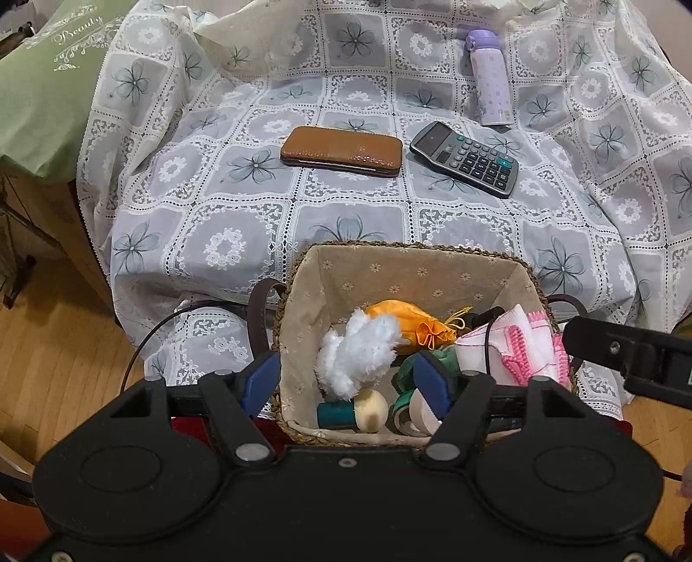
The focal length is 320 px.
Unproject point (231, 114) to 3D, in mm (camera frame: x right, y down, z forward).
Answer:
(-200, -284, 466)

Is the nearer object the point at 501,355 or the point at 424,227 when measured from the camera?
the point at 501,355

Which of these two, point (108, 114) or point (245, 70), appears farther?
point (245, 70)

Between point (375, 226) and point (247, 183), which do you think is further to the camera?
point (247, 183)

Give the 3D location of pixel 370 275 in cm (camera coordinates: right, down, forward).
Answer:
(2.1, -0.7, 31.0)

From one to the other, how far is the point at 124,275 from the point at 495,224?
1.377 ft

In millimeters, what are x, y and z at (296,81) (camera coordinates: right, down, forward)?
(-106, -399, 545)

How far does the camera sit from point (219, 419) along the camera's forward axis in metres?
0.071

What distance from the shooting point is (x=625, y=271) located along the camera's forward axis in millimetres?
306

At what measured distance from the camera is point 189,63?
45.1 cm

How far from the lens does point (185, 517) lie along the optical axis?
0.038 meters

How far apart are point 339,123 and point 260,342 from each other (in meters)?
0.401

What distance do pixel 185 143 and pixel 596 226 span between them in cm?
59.6

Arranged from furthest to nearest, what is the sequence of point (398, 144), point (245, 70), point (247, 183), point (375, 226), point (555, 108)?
point (245, 70) > point (555, 108) > point (398, 144) > point (247, 183) > point (375, 226)

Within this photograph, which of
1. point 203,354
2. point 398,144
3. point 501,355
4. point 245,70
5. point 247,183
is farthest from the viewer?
point 245,70

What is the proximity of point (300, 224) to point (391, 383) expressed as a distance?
17.7 centimetres

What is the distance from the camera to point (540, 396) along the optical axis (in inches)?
3.00

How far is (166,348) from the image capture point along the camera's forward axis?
0.962 feet

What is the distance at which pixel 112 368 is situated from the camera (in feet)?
2.570

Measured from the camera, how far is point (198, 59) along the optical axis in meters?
0.455

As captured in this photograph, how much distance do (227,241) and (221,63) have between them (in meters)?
0.452

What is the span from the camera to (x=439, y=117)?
506 mm

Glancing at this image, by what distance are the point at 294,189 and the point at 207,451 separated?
329 mm
